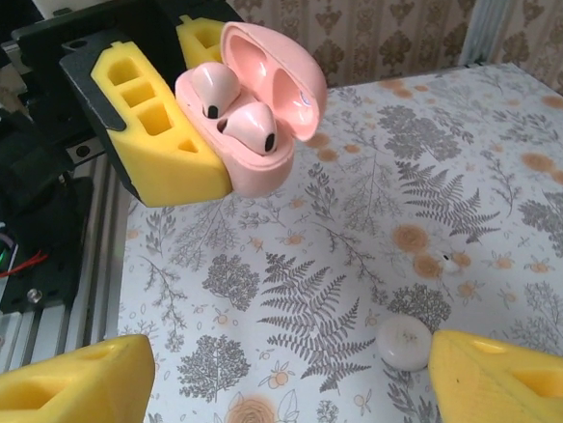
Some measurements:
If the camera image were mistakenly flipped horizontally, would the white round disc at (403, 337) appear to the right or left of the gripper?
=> left
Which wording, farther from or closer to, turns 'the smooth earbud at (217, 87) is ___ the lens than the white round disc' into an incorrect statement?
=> farther from
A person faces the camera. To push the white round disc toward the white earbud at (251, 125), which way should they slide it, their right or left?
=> right
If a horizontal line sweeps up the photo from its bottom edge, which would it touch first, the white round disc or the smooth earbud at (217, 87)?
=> the white round disc
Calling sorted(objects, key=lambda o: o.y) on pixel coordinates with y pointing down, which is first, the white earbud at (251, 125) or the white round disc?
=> the white earbud
